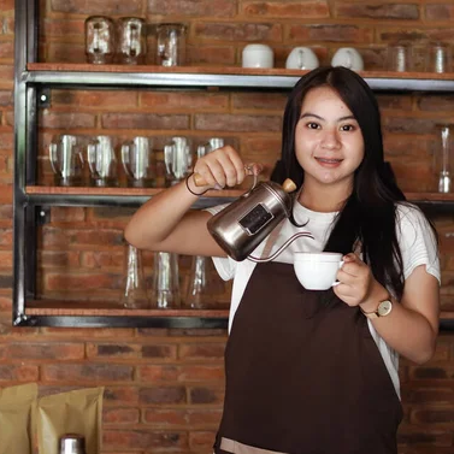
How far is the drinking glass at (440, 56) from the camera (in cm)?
258.3
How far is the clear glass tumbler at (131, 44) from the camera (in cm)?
253.5
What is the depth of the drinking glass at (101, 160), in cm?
250.2
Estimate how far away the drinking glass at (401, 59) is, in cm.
256.8
